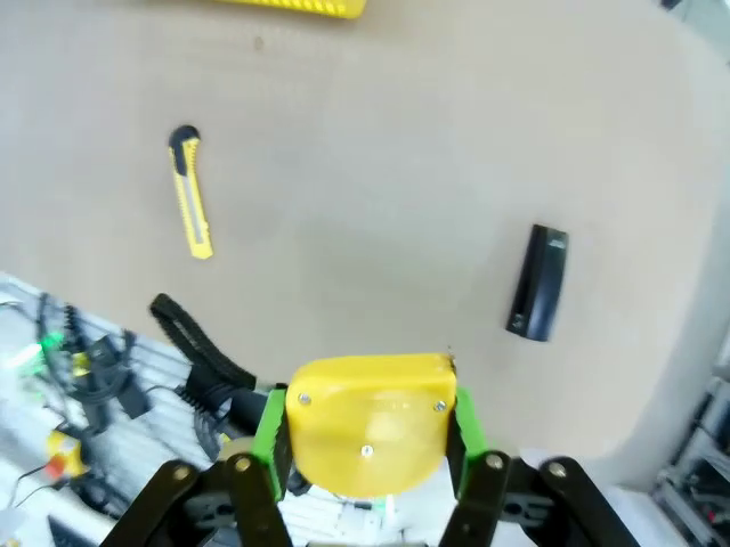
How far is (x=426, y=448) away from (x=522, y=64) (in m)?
0.401

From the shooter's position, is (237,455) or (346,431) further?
(346,431)

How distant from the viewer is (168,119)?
395mm

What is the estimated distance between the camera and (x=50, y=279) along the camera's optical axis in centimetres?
44.0

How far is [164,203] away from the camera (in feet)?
1.360

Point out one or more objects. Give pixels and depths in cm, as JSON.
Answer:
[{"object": "tape measure", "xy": [368, 416], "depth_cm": 12.4}]

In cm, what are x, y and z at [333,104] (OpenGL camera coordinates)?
(-3.2, 17.9, -38.8)

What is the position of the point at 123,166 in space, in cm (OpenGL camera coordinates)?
(-27.8, 13.3, -40.7)

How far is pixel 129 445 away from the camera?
2.134ft

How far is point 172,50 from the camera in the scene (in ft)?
1.240

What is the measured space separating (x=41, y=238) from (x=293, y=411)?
0.519 metres

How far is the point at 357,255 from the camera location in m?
0.420

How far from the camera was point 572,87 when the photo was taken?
0.373 metres

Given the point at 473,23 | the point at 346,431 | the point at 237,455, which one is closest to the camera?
the point at 237,455

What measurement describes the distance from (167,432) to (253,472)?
0.668 metres

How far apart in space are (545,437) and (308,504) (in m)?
0.432

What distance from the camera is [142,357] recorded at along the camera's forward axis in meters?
0.612

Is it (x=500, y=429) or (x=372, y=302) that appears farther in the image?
(x=500, y=429)
